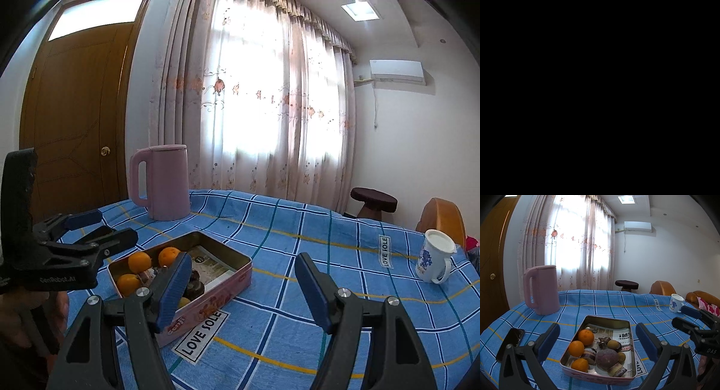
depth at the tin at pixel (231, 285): 247 mm.
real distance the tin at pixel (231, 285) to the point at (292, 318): 102 mm.
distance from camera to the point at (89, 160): 793 mm.
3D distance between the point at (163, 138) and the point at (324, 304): 1112 mm.
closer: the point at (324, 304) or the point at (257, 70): The point at (324, 304).
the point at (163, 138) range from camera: 959 mm.
